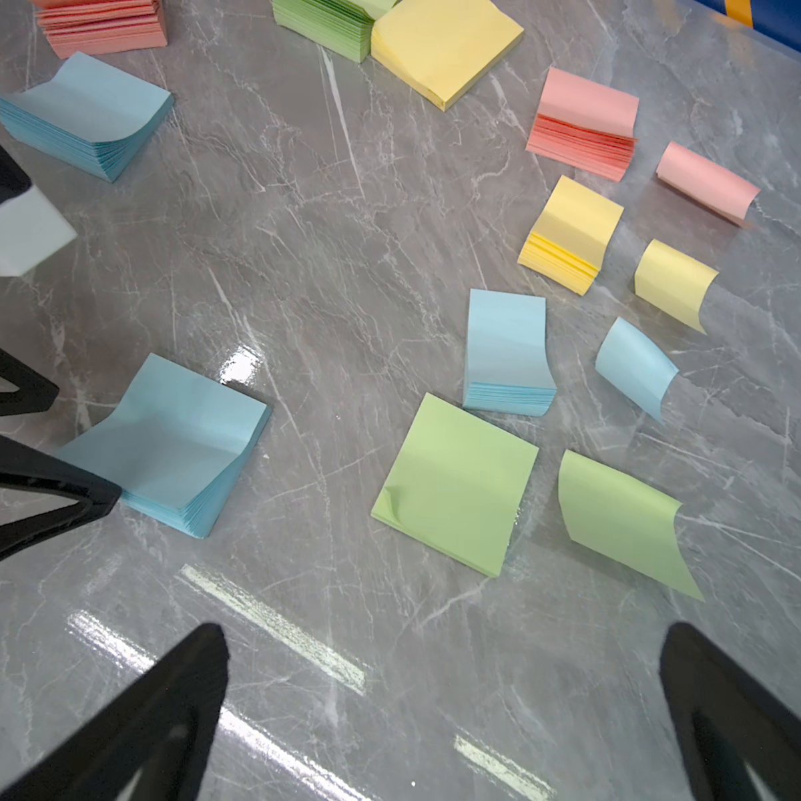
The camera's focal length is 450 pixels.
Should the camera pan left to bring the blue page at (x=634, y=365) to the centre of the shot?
No.

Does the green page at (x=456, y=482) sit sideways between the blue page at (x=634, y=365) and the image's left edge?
Yes.

